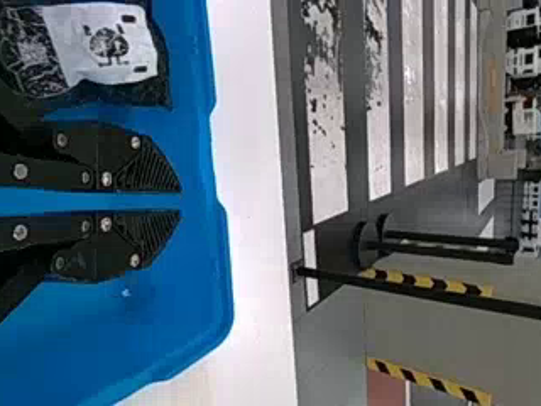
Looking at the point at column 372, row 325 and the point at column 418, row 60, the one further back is the point at column 418, row 60.
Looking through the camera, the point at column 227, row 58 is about 0.41m away.
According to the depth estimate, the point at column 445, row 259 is 2.49m from the camera.
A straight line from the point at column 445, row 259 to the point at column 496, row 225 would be 6.58m long.
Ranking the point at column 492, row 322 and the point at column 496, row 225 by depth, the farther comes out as the point at column 496, row 225.
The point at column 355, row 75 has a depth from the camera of 2.27m.
